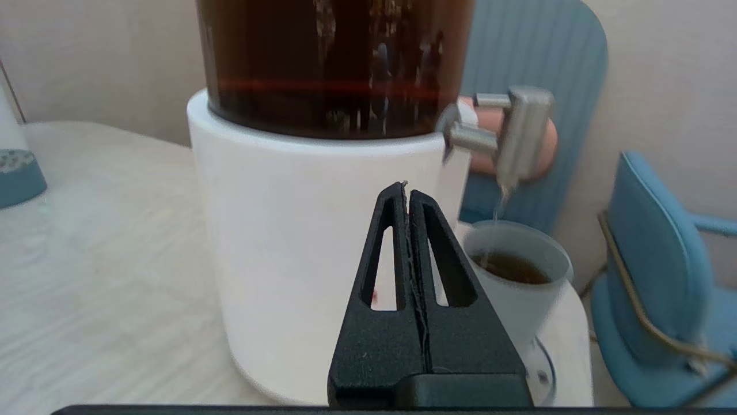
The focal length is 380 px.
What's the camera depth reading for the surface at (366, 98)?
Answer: Its depth is about 21.0 cm.
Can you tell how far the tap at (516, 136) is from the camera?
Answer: The tap at (516, 136) sits about 22.4 cm away.
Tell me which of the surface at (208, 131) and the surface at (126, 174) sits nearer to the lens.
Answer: Closer: the surface at (208, 131)
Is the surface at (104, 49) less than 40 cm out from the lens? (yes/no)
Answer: no
